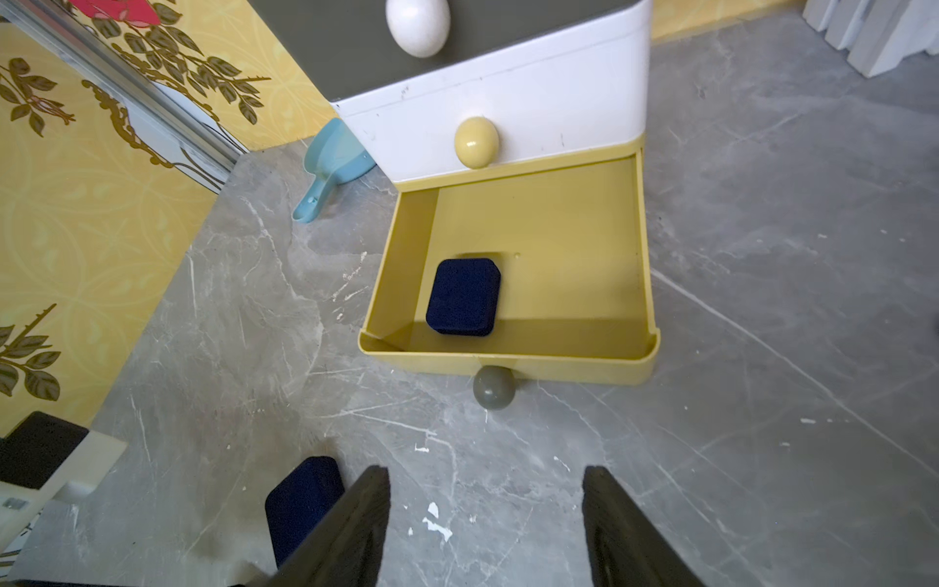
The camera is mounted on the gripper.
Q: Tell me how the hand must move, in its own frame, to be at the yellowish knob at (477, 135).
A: left by 0.3 centimetres, up by 7.9 centimetres, forward by 15.5 centimetres
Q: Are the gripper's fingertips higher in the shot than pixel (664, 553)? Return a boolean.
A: true
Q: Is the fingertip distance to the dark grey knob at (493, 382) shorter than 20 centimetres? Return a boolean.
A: true
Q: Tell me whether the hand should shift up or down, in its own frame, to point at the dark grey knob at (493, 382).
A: down
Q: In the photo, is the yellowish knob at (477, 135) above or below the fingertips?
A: above
